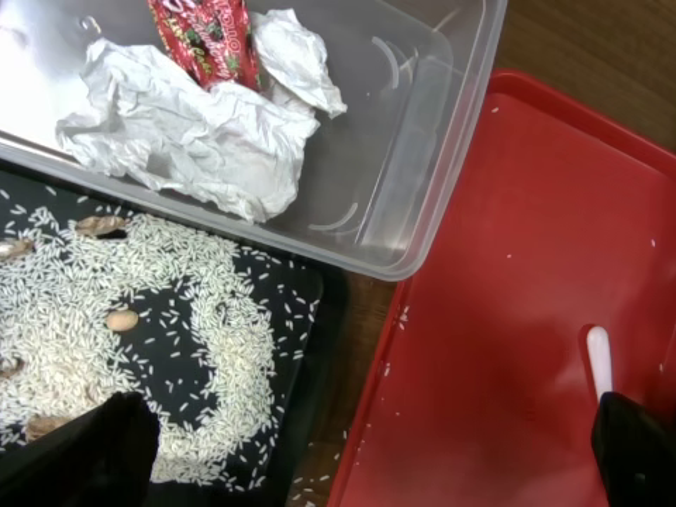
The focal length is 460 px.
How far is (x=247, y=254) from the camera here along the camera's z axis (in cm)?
31.7

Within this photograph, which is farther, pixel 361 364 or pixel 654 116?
pixel 654 116

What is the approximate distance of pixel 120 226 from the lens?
0.983 feet

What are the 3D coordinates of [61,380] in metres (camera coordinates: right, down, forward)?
(-0.170, 0.079, 0.295)

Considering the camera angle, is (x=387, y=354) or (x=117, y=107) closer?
(x=117, y=107)

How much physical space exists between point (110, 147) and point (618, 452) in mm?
271

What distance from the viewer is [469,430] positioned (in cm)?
35.9

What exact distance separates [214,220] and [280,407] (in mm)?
158

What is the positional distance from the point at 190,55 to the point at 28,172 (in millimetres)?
118

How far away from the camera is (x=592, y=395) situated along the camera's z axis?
384 mm

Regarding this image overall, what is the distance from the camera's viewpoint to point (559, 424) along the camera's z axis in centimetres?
37.8

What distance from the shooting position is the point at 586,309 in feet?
1.244

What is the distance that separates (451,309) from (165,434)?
0.721 ft

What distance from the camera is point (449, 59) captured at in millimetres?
331

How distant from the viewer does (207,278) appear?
31.2 centimetres

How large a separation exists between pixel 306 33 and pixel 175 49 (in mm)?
82

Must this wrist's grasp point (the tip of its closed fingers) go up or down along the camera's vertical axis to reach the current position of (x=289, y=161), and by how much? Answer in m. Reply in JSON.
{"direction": "up", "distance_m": 0.091}

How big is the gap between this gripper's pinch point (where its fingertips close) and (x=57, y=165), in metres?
0.209

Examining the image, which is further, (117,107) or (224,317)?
(224,317)

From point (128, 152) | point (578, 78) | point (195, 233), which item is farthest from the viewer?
point (578, 78)

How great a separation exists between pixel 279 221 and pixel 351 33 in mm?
144

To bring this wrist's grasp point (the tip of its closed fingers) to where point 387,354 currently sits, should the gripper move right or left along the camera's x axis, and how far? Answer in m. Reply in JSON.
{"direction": "right", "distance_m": 0.031}

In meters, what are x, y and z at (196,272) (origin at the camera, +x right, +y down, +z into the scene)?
(-0.093, 0.013, 0.310)

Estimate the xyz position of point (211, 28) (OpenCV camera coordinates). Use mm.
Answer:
(-74, -134, 278)

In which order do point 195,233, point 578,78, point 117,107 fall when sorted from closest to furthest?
point 117,107 < point 195,233 < point 578,78

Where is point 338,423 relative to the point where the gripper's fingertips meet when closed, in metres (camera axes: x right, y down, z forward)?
(-0.006, 0.091, 0.242)

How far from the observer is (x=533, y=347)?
36.9cm
